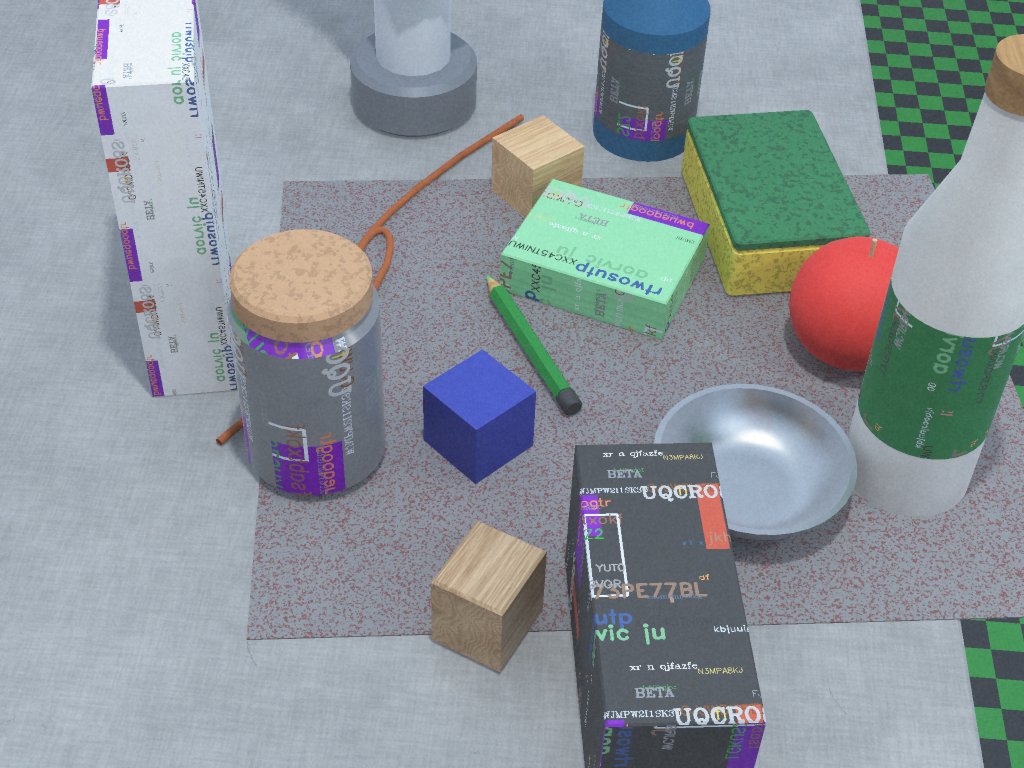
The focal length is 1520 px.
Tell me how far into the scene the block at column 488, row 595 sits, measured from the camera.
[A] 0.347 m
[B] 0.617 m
B
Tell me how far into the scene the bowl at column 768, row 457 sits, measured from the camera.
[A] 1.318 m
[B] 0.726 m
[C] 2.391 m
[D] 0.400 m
B
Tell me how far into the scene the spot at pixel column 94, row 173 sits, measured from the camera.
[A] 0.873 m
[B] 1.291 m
A
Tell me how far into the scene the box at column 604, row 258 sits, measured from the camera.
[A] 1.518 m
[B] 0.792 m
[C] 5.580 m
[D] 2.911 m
B
